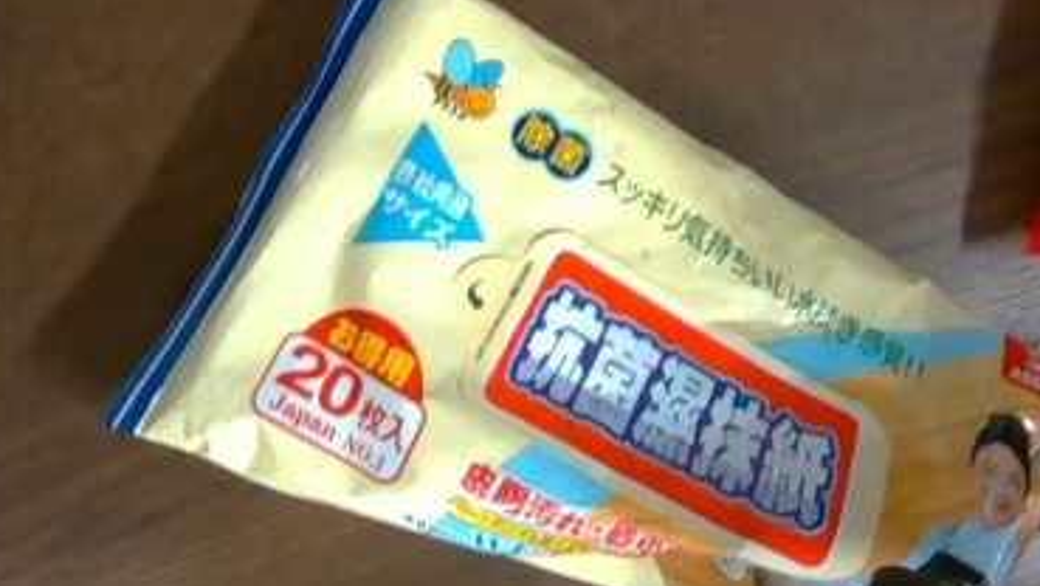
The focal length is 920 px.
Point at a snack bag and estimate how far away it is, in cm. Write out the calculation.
Pixel: (528, 342)
Edges: (258, 174), (989, 582)
Size in the image = √((989 − 258)² + (582 − 174)²) = 837 px
Physical size ≈ 19.1 cm
Distance from the camera = focal length × physical size ÷ size in the image = 920 × 19.1 ÷ 837 = 21.0 cm
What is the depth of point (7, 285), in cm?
23.0
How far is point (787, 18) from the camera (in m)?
0.247
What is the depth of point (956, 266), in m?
0.258
